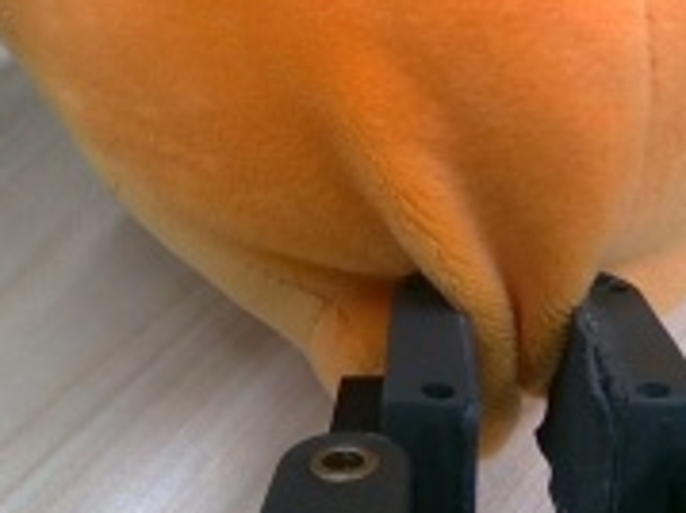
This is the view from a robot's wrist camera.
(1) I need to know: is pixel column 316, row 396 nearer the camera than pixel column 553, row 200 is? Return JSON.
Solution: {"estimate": false}
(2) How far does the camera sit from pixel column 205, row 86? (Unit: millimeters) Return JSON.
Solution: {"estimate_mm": 93}
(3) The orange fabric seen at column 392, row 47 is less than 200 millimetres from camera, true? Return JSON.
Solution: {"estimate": true}
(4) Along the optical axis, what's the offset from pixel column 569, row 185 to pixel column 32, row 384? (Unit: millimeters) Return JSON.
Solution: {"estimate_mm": 62}
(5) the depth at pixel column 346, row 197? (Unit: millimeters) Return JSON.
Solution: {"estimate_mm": 90}
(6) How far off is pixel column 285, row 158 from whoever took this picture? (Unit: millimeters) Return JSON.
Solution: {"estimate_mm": 89}
